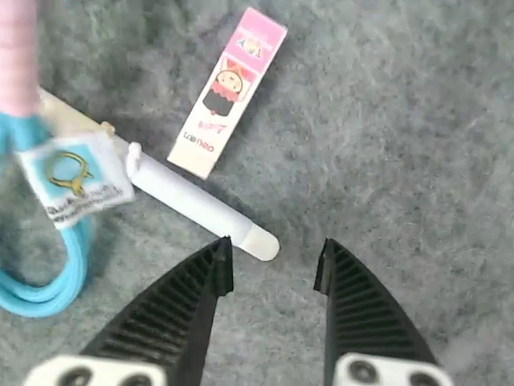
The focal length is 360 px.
> Up or down in the image: which way must the tag @ (75,174) move to reach the pink eraser @ (246,56)?
up
> Is the pink eraser @ (246,56) narrower than 2.9 cm or not? Answer yes or no.
yes
> In the picture, is the pink eraser @ (246,56) further left or further right than the tag @ (75,174)?
right
